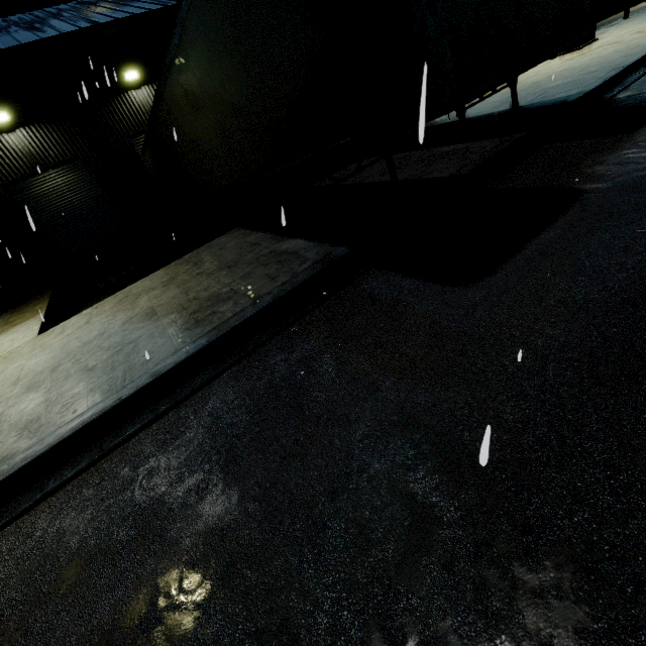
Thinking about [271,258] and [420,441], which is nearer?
[420,441]

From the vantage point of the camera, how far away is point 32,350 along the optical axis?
6.75 m

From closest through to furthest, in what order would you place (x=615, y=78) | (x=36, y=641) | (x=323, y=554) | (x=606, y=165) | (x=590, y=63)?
(x=323, y=554)
(x=36, y=641)
(x=606, y=165)
(x=615, y=78)
(x=590, y=63)

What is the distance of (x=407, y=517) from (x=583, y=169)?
5.98 meters

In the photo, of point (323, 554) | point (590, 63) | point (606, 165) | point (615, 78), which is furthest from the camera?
point (590, 63)

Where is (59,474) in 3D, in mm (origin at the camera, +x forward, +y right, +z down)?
(3514, -2871, 1653)

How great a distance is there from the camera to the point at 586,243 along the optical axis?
11.9 feet

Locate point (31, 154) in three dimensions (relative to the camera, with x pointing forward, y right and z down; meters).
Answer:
(12.55, -11.32, -6.53)

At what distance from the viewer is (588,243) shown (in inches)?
142

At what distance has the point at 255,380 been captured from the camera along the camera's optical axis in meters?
3.75

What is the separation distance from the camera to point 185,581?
222 centimetres

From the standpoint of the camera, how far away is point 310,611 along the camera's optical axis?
1854 millimetres

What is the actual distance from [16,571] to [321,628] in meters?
2.86

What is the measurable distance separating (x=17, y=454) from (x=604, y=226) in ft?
23.8

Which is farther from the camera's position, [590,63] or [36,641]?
[590,63]

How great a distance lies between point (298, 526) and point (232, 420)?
1.39 meters

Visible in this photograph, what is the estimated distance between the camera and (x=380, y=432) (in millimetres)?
2623

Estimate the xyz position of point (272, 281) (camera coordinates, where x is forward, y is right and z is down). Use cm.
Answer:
(523, -82, -68)

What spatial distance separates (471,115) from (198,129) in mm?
8406

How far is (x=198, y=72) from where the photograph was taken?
5.88 meters

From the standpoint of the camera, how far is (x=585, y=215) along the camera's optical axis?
4.06 m

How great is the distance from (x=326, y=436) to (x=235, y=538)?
0.99m
